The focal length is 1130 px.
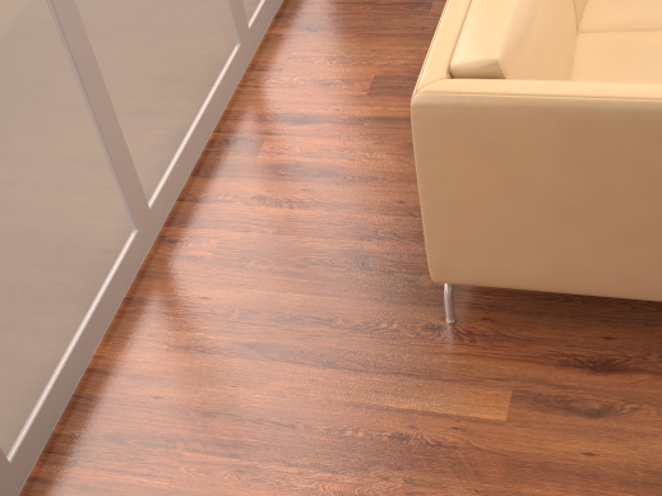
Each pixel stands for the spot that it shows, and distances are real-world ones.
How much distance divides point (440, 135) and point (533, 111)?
0.78ft

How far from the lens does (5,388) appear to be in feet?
9.58

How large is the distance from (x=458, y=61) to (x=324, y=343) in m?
0.94

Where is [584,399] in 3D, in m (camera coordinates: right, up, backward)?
(0.67, -0.40, -2.97)

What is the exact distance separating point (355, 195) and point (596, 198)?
110cm

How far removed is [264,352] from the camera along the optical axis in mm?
3269

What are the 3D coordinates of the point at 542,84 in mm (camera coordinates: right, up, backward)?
(487, 373, -2659)

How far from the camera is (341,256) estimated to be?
11.5ft

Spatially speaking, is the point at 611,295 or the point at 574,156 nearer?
the point at 574,156

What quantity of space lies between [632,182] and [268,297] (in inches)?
47.0

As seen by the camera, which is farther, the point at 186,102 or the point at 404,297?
the point at 186,102

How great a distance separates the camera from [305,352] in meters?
3.24

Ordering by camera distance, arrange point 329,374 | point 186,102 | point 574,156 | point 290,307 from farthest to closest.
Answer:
point 186,102, point 290,307, point 329,374, point 574,156

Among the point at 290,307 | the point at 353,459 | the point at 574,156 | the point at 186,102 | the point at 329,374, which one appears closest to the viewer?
the point at 574,156

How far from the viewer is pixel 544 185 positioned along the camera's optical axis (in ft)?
9.15

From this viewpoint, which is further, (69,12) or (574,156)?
(69,12)

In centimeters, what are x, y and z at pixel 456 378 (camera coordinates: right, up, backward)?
(34, -36, -309)

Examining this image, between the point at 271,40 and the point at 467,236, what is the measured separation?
1.80 m

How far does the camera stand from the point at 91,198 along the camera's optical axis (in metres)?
3.29

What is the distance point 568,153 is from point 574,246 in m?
0.30

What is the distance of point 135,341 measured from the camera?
3.39 meters

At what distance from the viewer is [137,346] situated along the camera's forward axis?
3369 millimetres

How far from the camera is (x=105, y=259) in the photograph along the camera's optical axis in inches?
133
